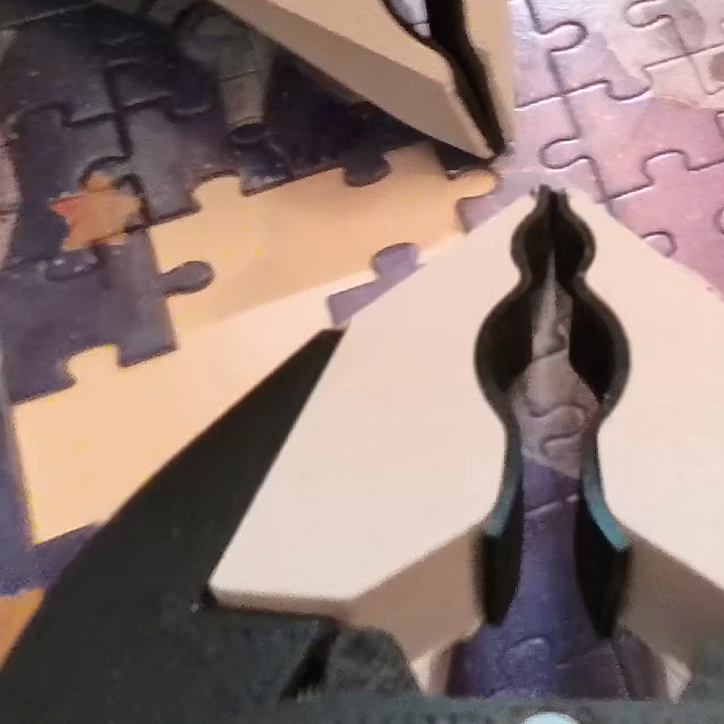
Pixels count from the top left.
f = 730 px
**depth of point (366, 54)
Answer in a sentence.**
That's 13 cm.

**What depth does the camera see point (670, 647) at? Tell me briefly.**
Somewhere near 7 cm.

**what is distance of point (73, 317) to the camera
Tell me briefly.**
Depth: 17 cm.

